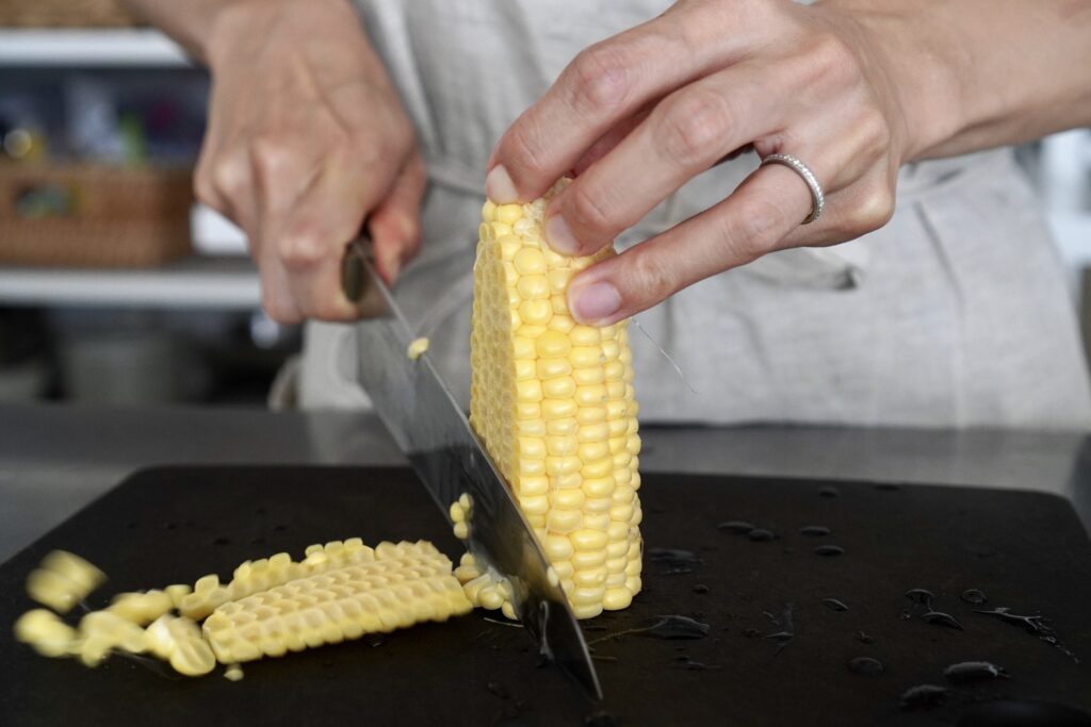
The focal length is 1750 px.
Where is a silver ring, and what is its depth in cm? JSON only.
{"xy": [807, 178], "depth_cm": 44.4}
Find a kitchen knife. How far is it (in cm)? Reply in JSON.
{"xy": [456, 464], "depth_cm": 50.7}
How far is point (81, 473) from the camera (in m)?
0.622
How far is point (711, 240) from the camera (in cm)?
44.5
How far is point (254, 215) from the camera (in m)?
0.607
